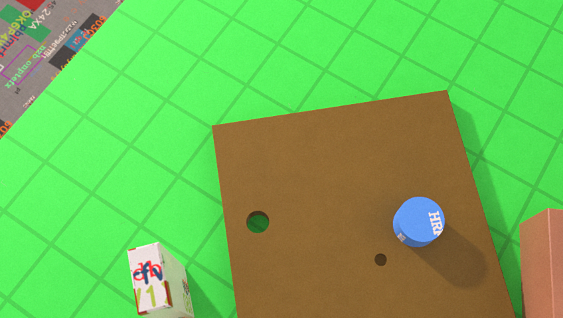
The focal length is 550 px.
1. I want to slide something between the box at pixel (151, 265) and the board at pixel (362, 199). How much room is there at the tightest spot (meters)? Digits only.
0.02
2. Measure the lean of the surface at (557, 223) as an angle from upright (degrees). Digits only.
90
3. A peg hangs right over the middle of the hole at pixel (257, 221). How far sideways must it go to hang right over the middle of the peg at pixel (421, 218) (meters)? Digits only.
0.08
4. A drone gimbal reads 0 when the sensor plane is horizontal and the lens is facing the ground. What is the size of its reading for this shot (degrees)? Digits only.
20
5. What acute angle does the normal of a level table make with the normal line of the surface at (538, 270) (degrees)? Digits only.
90
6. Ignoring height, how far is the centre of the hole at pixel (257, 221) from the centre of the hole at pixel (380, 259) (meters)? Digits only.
0.06
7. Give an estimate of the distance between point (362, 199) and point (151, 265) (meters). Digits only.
0.12
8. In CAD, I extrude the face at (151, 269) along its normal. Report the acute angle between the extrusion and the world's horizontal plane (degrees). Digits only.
90
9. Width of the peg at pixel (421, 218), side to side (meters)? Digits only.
0.02
